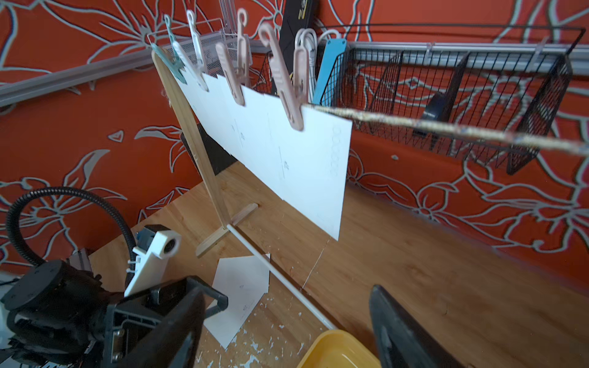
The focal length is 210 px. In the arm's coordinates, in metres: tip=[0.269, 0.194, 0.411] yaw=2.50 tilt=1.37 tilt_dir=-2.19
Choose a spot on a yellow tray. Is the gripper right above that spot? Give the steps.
Yellow tray: pixel (336, 349)
Spot straight below the gripper: below the picture
Error right in the picture ≈ 0.051 m
Error up in the picture ≈ 0.077 m
Picture right, in the arm's axes = (cos(yaw), sin(yaw)) = (cos(2.50), sin(2.50)) = (-0.801, 0.598)
Picture up, in the arm's axes = (-sin(yaw), cos(yaw)) = (-0.598, -0.801)
Move = error right × picture right + error up × picture up = 0.051 × (-0.801, 0.598) + 0.077 × (-0.598, -0.801) = (-0.087, -0.031) m
Goal = tip + move = (0.269, 0.194) + (-0.087, -0.031) = (0.182, 0.163) m
Length of the move = √((-0.087)² + (-0.031)²) = 0.092 m
Lined up (within 0.02 m)? 0.092 ≥ 0.02, so no
